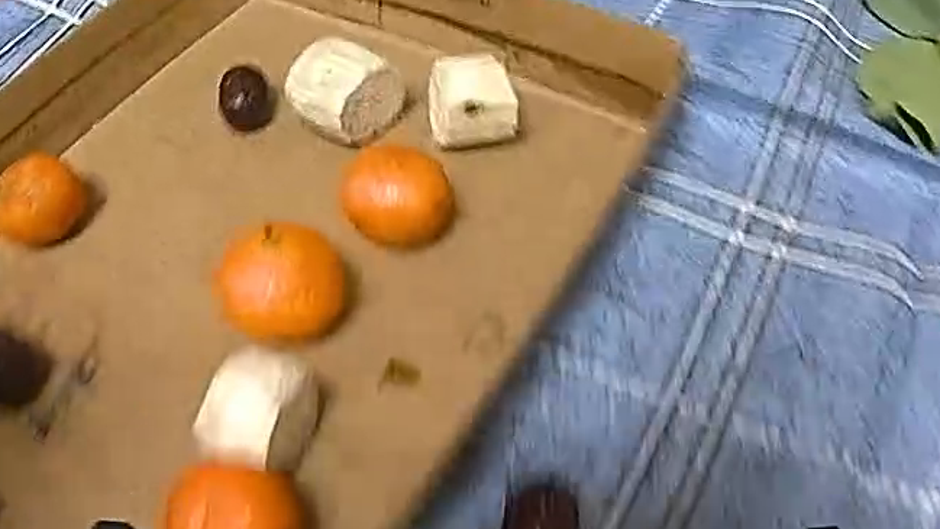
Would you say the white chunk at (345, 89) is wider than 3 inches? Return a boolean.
False

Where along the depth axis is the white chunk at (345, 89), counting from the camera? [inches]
11.4

